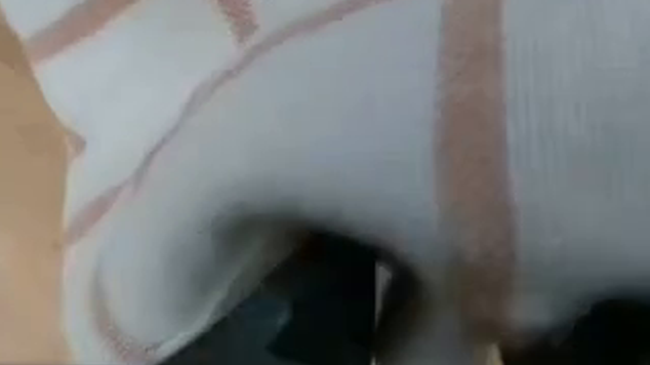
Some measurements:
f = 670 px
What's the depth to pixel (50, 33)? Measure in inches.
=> 6.7 in
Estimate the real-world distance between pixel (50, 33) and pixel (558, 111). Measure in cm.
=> 14.1 cm
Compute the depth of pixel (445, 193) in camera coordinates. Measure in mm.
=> 77 mm
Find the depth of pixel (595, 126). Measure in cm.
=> 6.9 cm
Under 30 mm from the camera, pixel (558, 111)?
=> nope
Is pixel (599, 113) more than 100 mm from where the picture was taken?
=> nope
